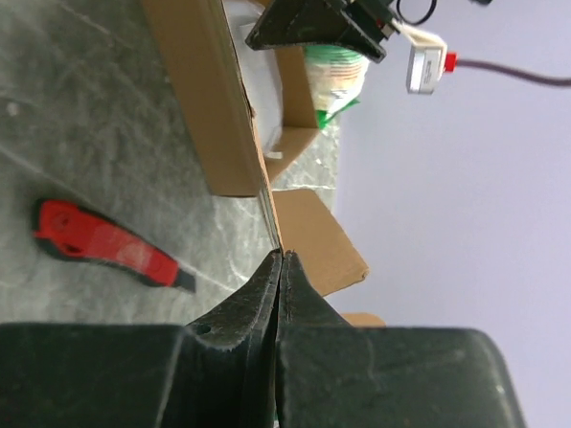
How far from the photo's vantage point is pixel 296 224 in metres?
0.28

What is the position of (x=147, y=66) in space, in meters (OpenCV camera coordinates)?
(-0.124, -0.132, 0.337)

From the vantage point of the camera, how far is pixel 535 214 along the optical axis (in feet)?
1.92

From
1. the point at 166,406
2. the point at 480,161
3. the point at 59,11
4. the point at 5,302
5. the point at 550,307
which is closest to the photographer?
the point at 166,406

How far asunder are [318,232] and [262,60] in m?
0.28

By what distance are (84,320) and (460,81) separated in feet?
2.22

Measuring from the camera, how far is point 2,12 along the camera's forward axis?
23.9 centimetres

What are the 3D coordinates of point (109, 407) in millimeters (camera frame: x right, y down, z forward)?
(-14, 15, 30)

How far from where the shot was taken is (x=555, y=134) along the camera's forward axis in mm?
583

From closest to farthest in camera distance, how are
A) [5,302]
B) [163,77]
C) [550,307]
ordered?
[5,302] → [163,77] → [550,307]

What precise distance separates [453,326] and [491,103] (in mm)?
386

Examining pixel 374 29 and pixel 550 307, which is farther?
pixel 550 307

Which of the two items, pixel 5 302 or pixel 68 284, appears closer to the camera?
pixel 5 302

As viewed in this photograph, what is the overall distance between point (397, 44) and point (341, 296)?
505mm

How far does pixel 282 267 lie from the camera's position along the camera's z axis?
12.5 centimetres

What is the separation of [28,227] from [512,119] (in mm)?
681

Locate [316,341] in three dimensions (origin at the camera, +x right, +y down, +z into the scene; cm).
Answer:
(0.3, 1.1, 3.3)

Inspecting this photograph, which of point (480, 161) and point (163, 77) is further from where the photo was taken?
point (480, 161)

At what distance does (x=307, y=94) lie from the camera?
1.699 feet

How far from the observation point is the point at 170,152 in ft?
1.20

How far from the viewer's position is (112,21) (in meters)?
0.30

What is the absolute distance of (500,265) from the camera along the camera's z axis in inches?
23.67

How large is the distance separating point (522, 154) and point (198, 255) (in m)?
0.54
